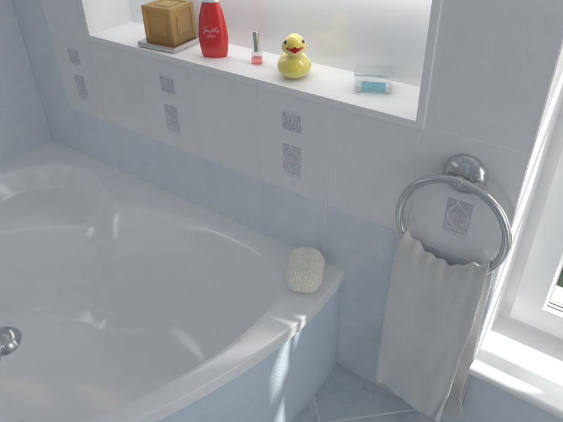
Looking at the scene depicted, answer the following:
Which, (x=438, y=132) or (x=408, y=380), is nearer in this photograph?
(x=438, y=132)

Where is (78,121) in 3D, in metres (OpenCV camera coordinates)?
(-0.85, -0.37, 2.24)

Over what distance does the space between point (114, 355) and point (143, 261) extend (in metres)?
0.36

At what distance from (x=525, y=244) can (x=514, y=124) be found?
49 centimetres

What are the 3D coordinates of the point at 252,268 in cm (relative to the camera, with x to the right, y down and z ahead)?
(-10, 19, 180)

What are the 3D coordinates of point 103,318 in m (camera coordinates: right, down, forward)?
(-0.69, 0.42, 2.08)

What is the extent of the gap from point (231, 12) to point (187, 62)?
226mm

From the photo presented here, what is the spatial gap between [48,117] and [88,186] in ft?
1.39

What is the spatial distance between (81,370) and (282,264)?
0.84 metres

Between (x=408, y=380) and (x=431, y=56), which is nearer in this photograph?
(x=431, y=56)

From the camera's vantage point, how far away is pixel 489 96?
116 centimetres

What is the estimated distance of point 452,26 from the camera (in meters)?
1.13

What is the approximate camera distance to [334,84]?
4.85 ft

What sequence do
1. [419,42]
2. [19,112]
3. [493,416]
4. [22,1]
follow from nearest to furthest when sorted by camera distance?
[419,42], [493,416], [22,1], [19,112]

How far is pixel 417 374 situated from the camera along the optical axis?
1609mm

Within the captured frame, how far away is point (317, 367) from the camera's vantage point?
70.2 inches

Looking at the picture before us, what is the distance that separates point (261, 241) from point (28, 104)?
4.14 feet

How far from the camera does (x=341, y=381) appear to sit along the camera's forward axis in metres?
1.89

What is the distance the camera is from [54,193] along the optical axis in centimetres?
225

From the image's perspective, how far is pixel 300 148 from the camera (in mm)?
1555

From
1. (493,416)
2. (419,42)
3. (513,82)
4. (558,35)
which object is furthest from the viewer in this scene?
(493,416)

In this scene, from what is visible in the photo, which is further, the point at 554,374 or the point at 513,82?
the point at 554,374

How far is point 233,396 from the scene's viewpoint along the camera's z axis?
1.47 metres
